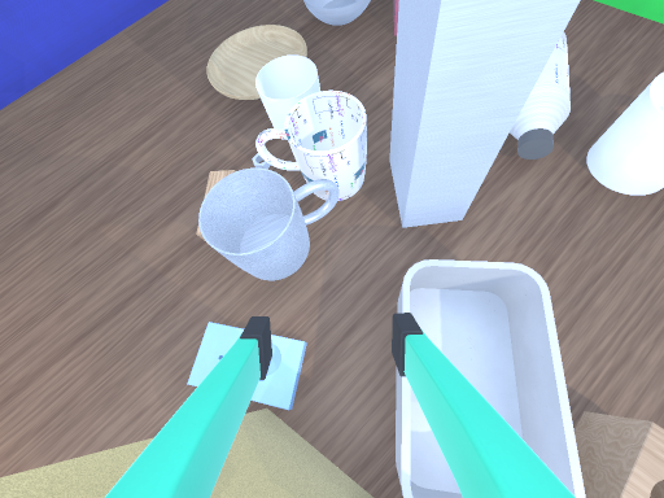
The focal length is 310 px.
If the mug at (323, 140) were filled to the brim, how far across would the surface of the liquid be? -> 0.070 m.
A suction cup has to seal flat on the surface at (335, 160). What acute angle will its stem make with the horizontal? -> 0°.
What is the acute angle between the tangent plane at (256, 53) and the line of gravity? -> 90°.
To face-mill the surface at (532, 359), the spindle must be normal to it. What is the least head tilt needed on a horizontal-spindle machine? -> 0°.
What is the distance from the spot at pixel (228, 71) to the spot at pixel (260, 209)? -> 0.263 m.
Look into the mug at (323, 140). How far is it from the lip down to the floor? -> 0.083 m.
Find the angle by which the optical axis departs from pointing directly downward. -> 24°.
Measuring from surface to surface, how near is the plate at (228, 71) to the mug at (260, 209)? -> 0.177 m.
